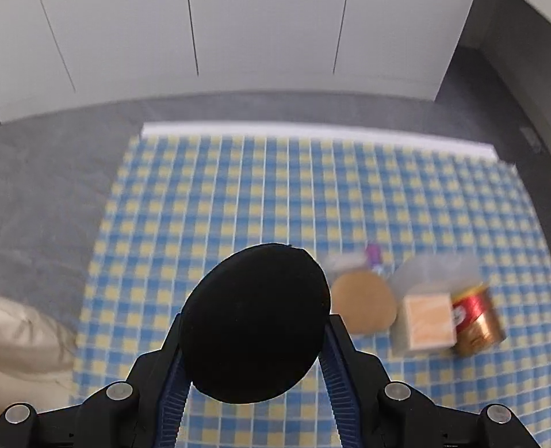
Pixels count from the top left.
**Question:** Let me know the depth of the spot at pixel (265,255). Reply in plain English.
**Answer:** 0.099 meters from the camera.

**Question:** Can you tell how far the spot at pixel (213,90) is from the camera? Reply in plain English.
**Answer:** The depth is 1.180 meters.

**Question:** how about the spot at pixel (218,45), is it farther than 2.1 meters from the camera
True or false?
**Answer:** false

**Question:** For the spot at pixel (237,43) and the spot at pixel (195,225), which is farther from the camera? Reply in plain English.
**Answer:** The spot at pixel (237,43) is further away.

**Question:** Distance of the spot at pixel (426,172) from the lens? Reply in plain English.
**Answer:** 0.453 meters or so.

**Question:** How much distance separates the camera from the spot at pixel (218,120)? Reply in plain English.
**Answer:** 1.118 meters from the camera.

